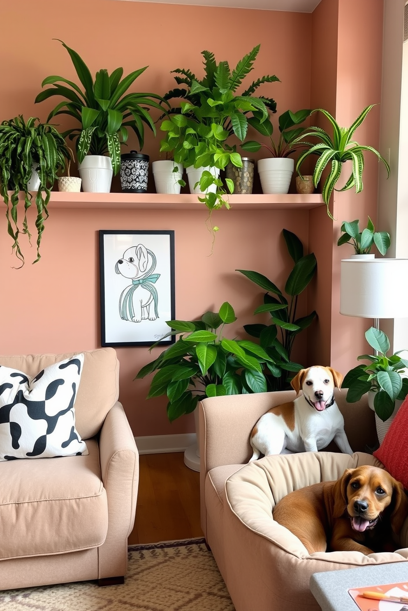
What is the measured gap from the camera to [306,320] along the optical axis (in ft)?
10.0

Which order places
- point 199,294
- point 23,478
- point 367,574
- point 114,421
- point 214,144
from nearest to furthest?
point 367,574, point 23,478, point 114,421, point 214,144, point 199,294

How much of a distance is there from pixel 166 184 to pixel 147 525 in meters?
1.70

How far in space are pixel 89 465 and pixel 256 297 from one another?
1.57 m

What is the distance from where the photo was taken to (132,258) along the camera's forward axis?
3076mm

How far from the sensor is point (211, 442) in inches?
83.4

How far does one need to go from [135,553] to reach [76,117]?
2.13m

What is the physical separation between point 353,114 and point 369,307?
1.13 meters

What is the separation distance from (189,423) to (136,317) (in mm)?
741

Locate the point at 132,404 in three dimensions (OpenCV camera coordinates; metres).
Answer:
(-0.43, 0.59, 3.19)

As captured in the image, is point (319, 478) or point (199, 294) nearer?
point (319, 478)

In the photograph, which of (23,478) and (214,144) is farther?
(214,144)

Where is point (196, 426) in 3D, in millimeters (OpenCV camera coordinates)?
(-42, 671, 2951)

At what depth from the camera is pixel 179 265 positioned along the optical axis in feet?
10.4

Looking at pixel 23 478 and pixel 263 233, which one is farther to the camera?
pixel 263 233

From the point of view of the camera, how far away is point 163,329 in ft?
10.4

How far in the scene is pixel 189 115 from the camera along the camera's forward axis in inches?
114

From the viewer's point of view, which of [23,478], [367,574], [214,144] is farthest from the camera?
[214,144]

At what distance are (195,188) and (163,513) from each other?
165cm

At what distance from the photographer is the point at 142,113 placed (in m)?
2.77

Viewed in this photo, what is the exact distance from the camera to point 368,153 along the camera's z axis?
2768mm

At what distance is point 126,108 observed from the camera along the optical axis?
278 centimetres

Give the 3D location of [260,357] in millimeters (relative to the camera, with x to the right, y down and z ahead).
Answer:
(304, 277, 2832)
